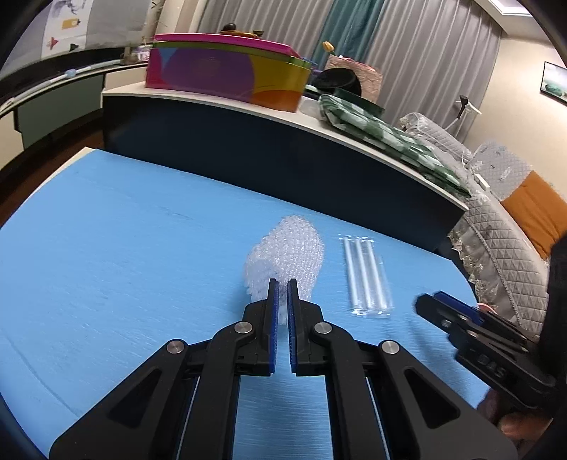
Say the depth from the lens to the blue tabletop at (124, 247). 6.2in.
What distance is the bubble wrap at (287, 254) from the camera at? 5.6in.
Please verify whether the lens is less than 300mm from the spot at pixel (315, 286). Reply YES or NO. YES.
